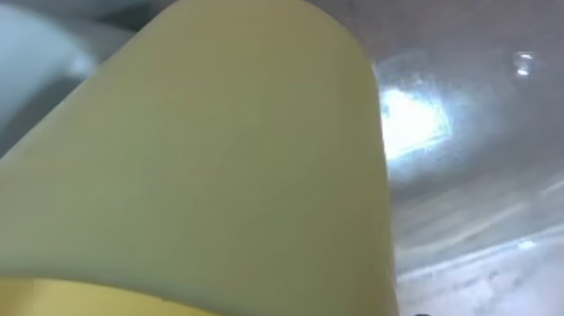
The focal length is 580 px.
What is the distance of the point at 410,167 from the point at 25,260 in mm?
209

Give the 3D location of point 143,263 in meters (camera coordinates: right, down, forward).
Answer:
(-0.015, 0.011, 0.066)

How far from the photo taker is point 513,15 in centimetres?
23.3

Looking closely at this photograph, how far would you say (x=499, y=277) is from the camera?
26.4 centimetres

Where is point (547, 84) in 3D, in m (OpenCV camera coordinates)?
(0.116, -0.032, 0.238)

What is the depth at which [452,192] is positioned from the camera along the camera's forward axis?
10.13 inches

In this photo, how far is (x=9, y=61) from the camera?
200 millimetres

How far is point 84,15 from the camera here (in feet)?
0.878

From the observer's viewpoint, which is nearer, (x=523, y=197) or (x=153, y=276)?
(x=153, y=276)

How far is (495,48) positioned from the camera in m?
0.238

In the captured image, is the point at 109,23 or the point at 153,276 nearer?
the point at 153,276

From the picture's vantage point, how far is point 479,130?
0.814ft

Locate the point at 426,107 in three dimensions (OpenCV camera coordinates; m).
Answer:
(0.064, -0.022, 0.250)

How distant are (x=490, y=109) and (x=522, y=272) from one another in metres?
0.081

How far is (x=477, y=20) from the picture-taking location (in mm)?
237

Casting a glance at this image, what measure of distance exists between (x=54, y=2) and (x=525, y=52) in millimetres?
207

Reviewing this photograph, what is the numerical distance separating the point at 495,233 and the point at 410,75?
84mm

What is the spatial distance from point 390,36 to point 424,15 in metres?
0.017

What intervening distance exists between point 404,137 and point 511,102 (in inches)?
1.97

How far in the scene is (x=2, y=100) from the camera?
0.201 meters
